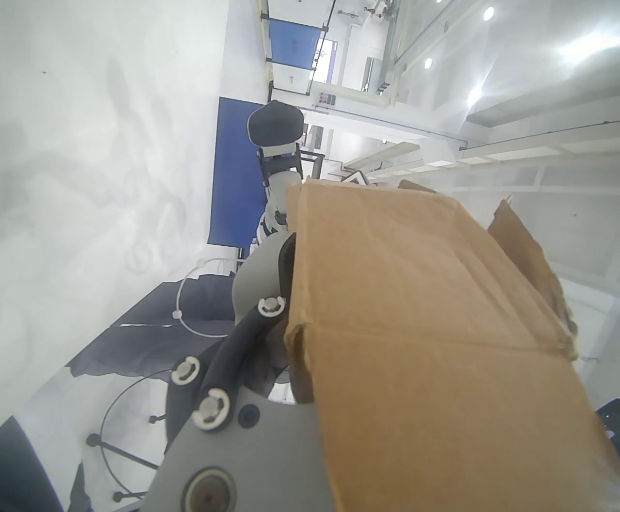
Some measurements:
Nearer to camera: the point at (72, 291), or the point at (521, 125)?
The point at (72, 291)
How far is the point at (150, 443) beyond the point at (262, 161) as seen from the camera? Roughly is fine. Spell it out.
One hundred forty-six centimetres
What's the depth of the point at (127, 134) in this frame? Roughly is fine. Spell it out.
Twenty-four centimetres
I'd like the distance from the camera to the point at (96, 174). Roughly is fine. Spell it out.
Twenty centimetres
i need the depth for the point at (248, 55)
Roughly is fine. Spell it out.
Three hundred thirty-five centimetres
Measure the point at (248, 55) to the point at (72, 291), straight line. Roughly is fine. Spell it out.
Four hundred forty-four centimetres
Between the point at (150, 443) and the point at (96, 174), what's the distance? Roughly is fine. Spell it out.
Two hundred thirty-eight centimetres
